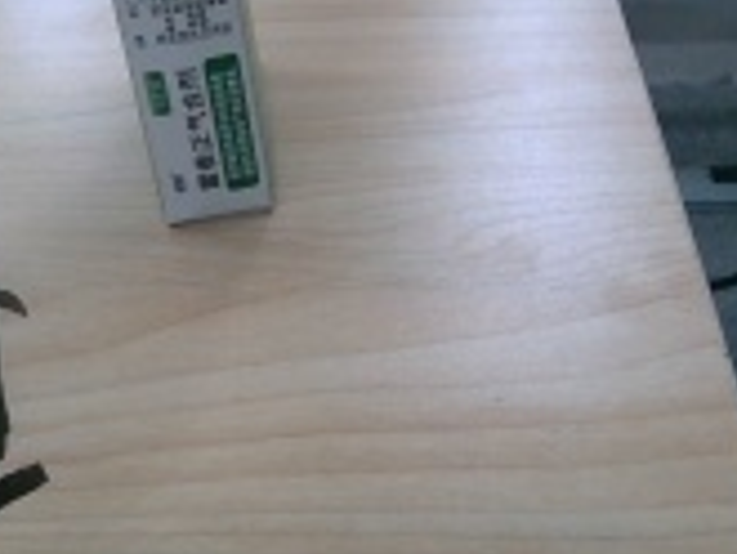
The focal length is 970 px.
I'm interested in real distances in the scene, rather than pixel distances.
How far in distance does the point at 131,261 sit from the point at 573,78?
145 mm

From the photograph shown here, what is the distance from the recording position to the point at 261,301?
0.220m

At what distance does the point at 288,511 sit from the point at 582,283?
0.086 meters

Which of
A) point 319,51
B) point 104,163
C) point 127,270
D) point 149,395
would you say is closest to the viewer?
point 149,395

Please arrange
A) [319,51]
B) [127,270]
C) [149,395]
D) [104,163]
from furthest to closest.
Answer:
[319,51] → [104,163] → [127,270] → [149,395]

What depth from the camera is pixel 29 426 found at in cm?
19.2

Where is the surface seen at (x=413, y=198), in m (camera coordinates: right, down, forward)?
(0.011, -0.020, 0.249)

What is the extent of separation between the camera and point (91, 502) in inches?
6.94

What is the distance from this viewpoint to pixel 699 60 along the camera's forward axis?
66.31 inches

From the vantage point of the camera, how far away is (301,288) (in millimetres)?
223

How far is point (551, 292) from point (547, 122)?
0.249 ft

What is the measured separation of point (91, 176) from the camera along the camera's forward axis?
26.8 cm

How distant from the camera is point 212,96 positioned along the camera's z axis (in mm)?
223

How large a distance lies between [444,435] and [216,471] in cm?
4.3

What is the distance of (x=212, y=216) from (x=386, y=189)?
46 mm

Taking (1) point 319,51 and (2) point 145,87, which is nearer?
(2) point 145,87

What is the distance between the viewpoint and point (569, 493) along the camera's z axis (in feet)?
0.566

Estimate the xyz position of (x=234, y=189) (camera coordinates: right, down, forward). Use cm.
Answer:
(-3.4, -2.2, 24.0)

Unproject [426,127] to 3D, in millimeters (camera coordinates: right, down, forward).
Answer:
(16, -43, 278)

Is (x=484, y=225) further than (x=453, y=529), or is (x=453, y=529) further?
(x=484, y=225)

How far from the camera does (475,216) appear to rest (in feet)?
0.792

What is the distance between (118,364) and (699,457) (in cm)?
11.6

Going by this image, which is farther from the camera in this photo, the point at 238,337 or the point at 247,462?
the point at 238,337
